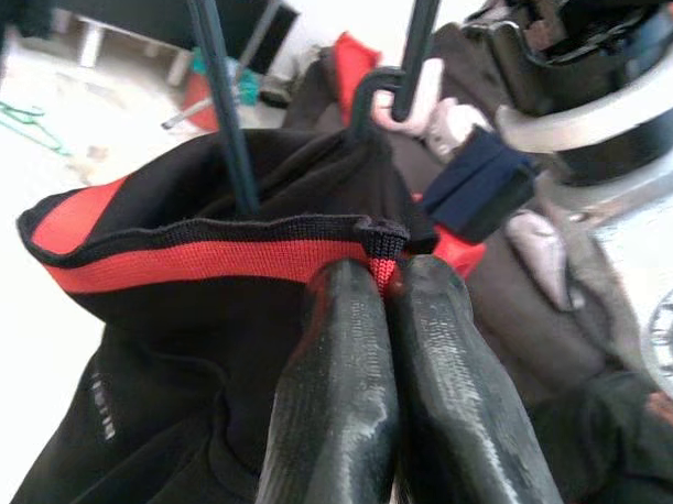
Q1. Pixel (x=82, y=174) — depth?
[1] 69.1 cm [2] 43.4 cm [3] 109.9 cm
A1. 3

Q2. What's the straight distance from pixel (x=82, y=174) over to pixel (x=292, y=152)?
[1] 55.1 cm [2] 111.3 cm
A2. 2

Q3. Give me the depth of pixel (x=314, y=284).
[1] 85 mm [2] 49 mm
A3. 1

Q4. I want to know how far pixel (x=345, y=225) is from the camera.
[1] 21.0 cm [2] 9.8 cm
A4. 2

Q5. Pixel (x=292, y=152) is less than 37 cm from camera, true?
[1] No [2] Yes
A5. 2

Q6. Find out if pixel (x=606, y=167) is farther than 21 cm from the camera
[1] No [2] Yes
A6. 1

